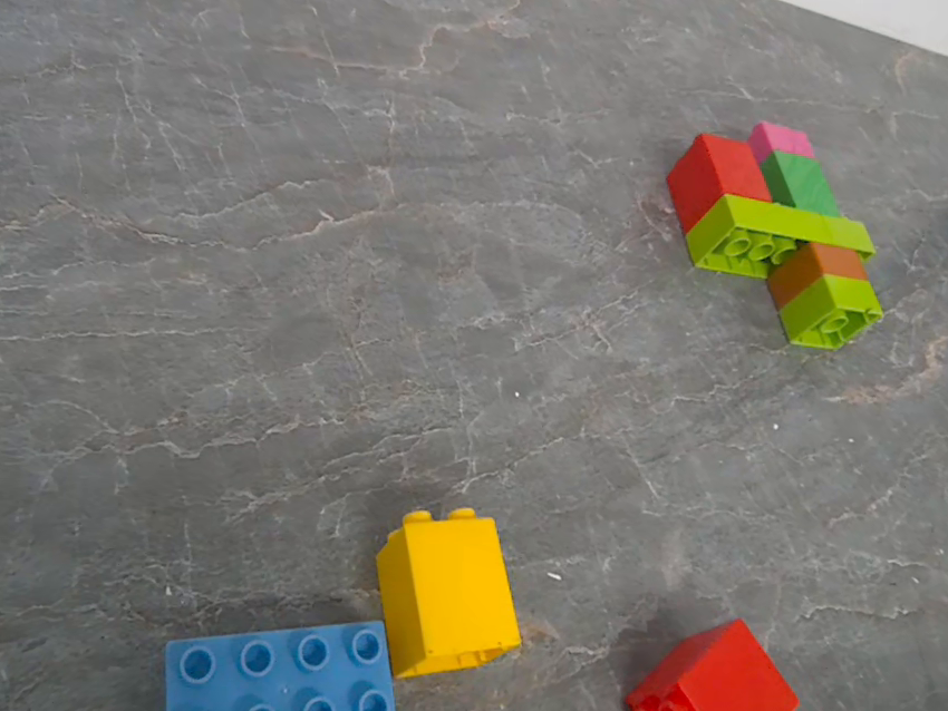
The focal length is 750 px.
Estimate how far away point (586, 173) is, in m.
0.391
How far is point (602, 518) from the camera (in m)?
0.299
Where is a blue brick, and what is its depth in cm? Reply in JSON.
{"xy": [267, 693], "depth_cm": 20.8}
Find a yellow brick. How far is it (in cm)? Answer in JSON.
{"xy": [438, 564], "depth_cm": 23.2}
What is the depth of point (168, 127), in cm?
30.9
